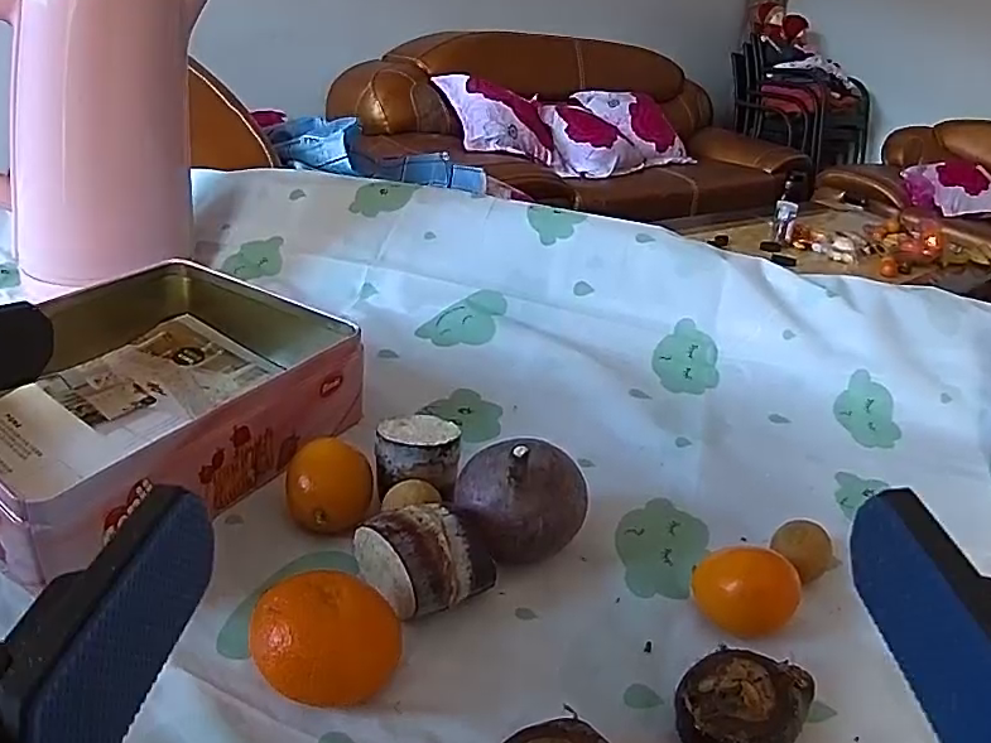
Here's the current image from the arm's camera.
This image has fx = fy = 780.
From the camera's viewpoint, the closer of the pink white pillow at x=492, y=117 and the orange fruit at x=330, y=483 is the orange fruit.
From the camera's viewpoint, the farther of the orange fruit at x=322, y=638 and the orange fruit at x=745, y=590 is the orange fruit at x=745, y=590.
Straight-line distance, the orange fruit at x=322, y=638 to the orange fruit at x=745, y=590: 5.8 inches.
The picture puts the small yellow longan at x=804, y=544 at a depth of 11.3 inches.
